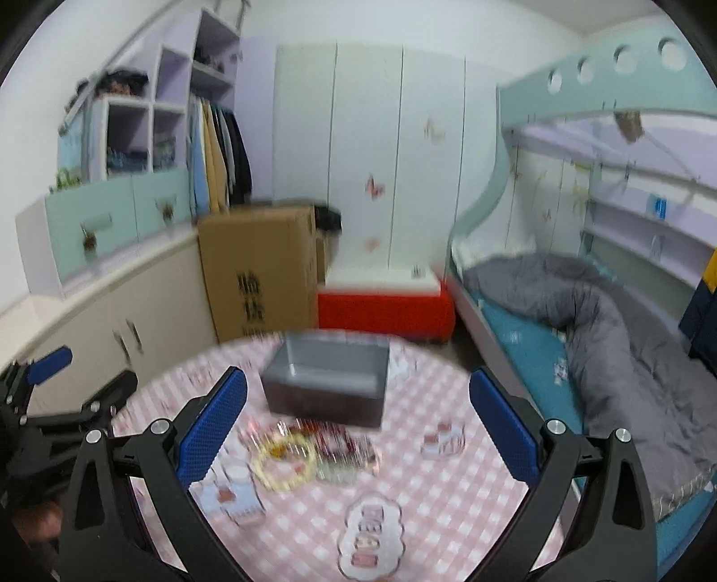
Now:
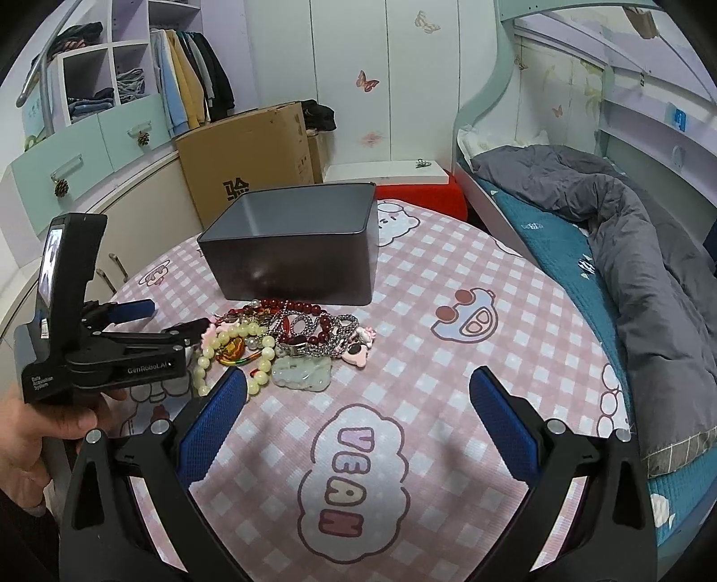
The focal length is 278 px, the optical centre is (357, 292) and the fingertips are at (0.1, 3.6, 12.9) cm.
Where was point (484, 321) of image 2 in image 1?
[455, 443]
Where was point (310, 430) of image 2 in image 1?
[343, 507]
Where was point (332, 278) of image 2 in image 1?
[353, 410]
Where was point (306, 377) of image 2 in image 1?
[340, 477]
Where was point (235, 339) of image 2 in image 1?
[286, 445]
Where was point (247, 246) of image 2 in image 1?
[296, 389]
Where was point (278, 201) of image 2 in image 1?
[314, 351]
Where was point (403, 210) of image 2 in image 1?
[404, 352]
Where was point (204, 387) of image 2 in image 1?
[264, 477]
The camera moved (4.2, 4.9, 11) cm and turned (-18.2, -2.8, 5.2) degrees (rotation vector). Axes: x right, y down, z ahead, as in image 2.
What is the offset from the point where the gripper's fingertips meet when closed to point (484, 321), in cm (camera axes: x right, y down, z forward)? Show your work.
In image 1: (455, 443)
Lens distortion: too large to triangulate
Depth ≈ 19.9 cm
Right of the camera ≈ 9.8 cm
Down from the camera ≈ 2.3 cm
From the fingertips = (right, down, depth) - fingertips = (9.8, 2.3, 19.9) - (0.1, 3.6, 12.9) = (9.7, -1.3, 7.0) cm
Is that point where the fingertips would close? no
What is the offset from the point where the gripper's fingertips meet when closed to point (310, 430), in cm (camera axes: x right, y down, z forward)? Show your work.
In image 1: (343, 507)
Lens distortion: too large to triangulate
Depth ≈ 15.1 cm
Right of the camera ≈ -2.9 cm
Down from the camera ≈ 8.3 cm
From the fingertips = (right, down, depth) - fingertips = (-2.9, 8.3, 15.1) - (0.1, 3.6, 12.9) = (-3.0, 4.7, 2.2) cm
Is that point where the fingertips would close? no
